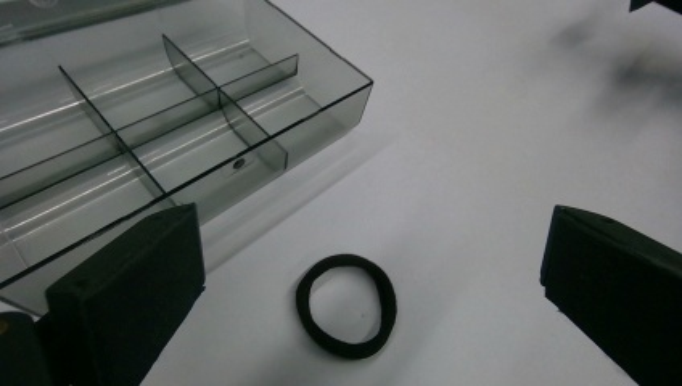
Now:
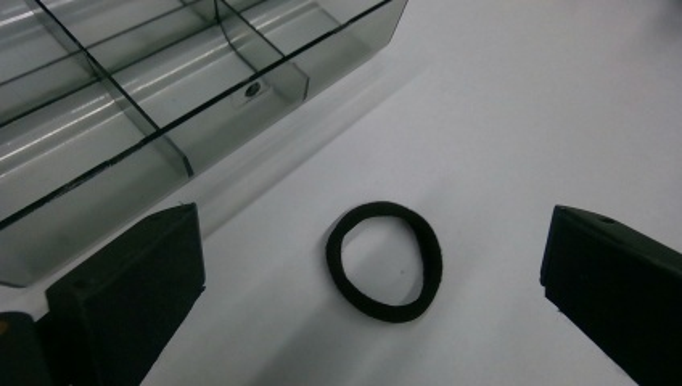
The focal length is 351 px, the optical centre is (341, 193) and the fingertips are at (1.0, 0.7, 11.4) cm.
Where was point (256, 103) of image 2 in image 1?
[243, 173]
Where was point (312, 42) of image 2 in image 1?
[292, 125]
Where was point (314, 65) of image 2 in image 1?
[293, 142]
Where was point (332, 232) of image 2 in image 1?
[302, 280]
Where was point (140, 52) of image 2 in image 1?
[156, 131]
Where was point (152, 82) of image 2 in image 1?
[163, 155]
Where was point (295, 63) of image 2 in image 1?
[277, 141]
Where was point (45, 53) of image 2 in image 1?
[84, 134]
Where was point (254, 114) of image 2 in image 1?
[243, 181]
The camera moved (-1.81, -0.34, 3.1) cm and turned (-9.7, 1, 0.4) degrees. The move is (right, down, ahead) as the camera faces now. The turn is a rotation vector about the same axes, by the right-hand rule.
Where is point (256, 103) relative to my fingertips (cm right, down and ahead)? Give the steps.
In image 1: (243, 173)
Lens distortion: small
Without the rotation = (243, 173) rotated by (9.7, -1, -0.4) degrees = (234, 113)
Shift in x = 234 - 256 = -22 px
Pixels from centre = 234 - 341 = -107 px
Depth = (focal length × move right - pixels from centre × move ahead) / shift = (351 × (-1.81) - (-107) × 3.1) / (-22) = (-635.31 - (-331.7)) / (-22) = -303.61 / (-22) = 13.8 cm
Right of the camera = (x - centre x) × depth / focal length = (256 - 341) × 13.8 / 351 = -3.3 cm
Down from the camera = (y - centre y) × depth / focal length = (103 - 193) × 13.8 / 351 = -3.5 cm
From the fingertips = (right, down, depth) - fingertips = (-3.3, -3.5, 13.8) - (1.0, 0.7, 11.4) = (-4.3, -4.2, 2.4) cm
Between the fingers? no
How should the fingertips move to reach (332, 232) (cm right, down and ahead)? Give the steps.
In image 1: (302, 280)
Lens distortion: small
Without the rotation = (302, 280) rotated by (9.7, -1, -0.4) degrees = (297, 219)
Shift in x = 297 - 332 = -35 px
Pixels from centre = 297 - 341 = -44 px
Depth = (focal length × move right - pixels from centre × move ahead) / shift = (351 × (-1.81) - (-44) × 3.1) / (-35) = (-635.31 - (-136.4)) / (-35) = -498.91 / (-35) = 14.3 cm
Right of the camera = (x - centre x) × depth / focal length = (332 - 341) × 14.3 / 351 = -0.4 cm
Down from the camera = (y - centre y) × depth / focal length = (232 - 193) × 14.3 / 351 = 1.6 cm
From the fingertips = (right, down, depth) - fingertips = (-0.4, 1.6, 14.3) - (1.0, 0.7, 11.4) = (-1.4, 0.9, 2.9) cm
Between the fingers? no
